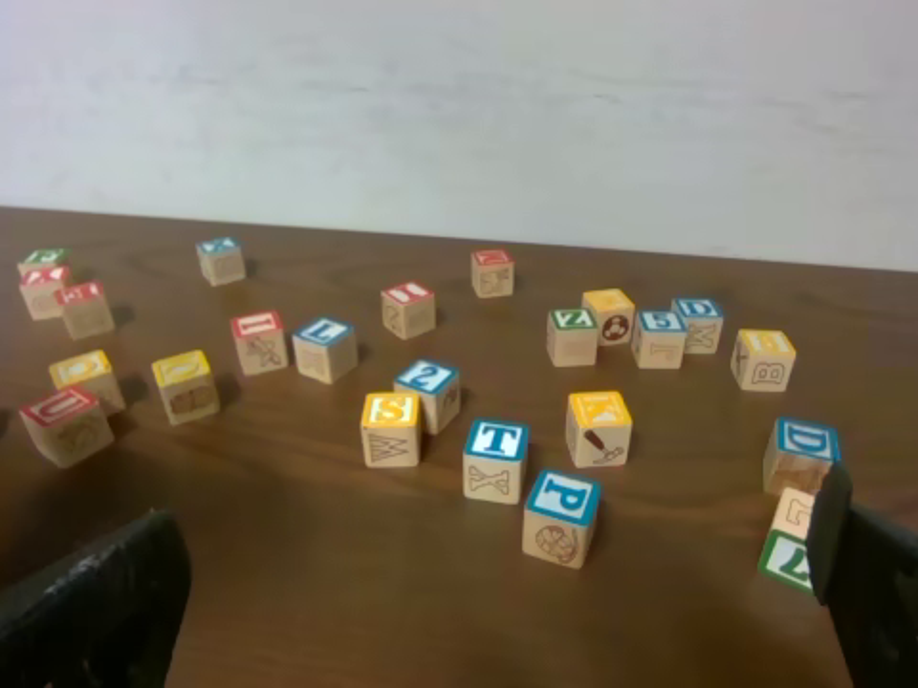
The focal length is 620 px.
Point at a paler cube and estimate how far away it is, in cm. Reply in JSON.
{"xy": [494, 451], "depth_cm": 31.4}
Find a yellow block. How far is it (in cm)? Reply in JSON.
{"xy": [601, 411], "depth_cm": 34.7}
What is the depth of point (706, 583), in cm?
28.8
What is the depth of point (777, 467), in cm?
32.9
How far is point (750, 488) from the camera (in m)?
0.341
